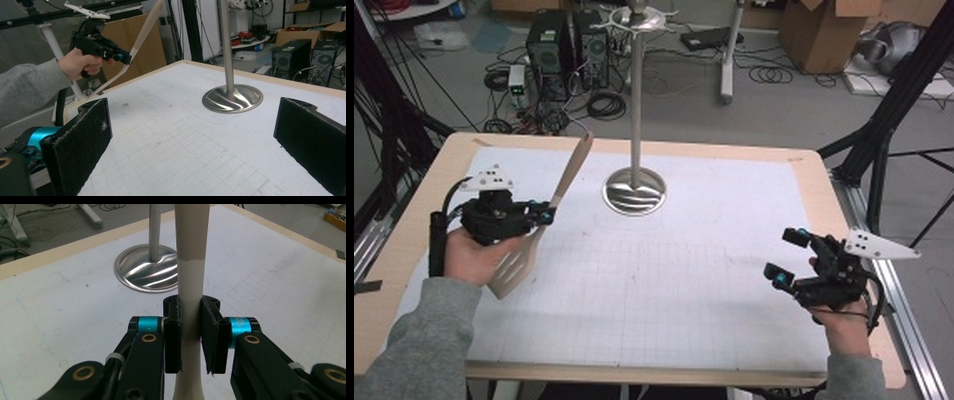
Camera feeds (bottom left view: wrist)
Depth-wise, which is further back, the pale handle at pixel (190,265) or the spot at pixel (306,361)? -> The spot at pixel (306,361)
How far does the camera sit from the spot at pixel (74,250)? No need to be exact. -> About 37 cm
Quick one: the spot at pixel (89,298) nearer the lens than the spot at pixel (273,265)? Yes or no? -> Yes
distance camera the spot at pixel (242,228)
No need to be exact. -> About 50 cm
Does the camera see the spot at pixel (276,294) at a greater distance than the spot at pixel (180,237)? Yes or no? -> Yes
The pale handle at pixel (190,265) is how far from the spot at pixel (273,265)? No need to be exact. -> About 39 cm
